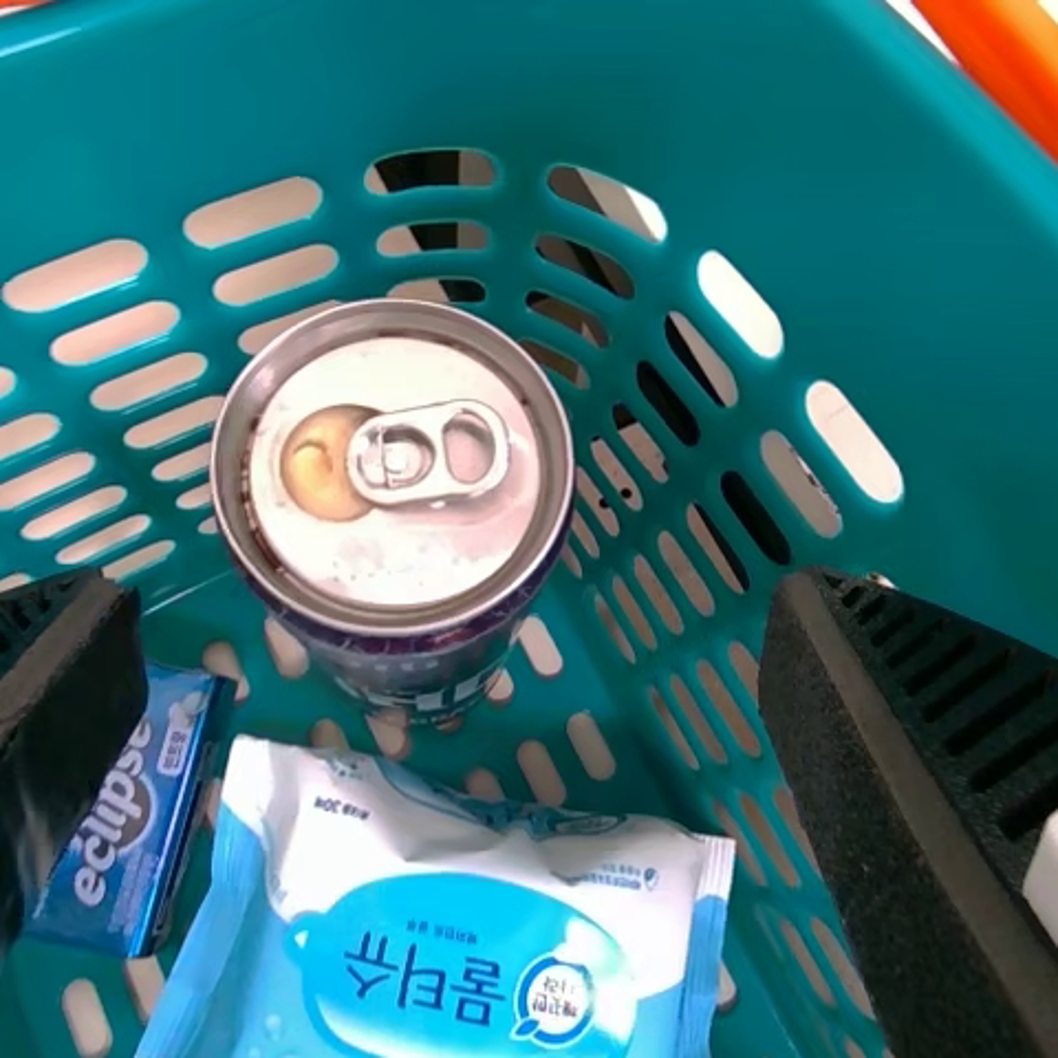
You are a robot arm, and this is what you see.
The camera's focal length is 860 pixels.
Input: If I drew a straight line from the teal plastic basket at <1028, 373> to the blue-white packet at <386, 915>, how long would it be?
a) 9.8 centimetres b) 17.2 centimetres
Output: b)
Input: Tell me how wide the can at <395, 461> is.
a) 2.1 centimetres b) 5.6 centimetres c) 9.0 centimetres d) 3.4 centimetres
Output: b)
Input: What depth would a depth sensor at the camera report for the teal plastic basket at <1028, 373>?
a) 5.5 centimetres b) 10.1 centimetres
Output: b)
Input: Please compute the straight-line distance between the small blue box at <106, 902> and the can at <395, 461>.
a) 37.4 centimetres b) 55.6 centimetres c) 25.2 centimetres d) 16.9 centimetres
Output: d)
